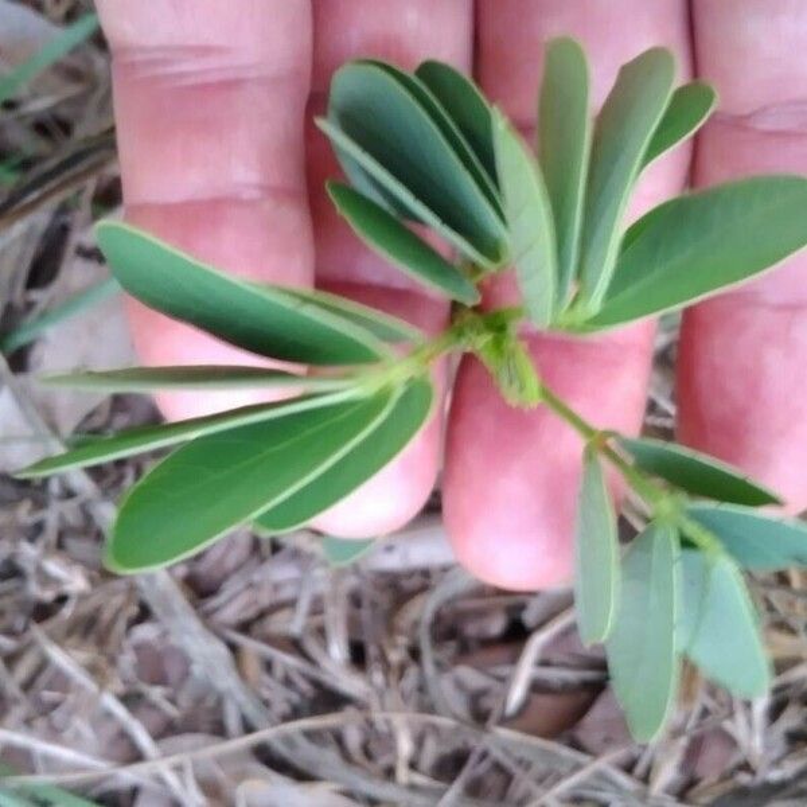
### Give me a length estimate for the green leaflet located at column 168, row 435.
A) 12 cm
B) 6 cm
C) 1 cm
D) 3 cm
D

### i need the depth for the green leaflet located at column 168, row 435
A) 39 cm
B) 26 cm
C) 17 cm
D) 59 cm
C

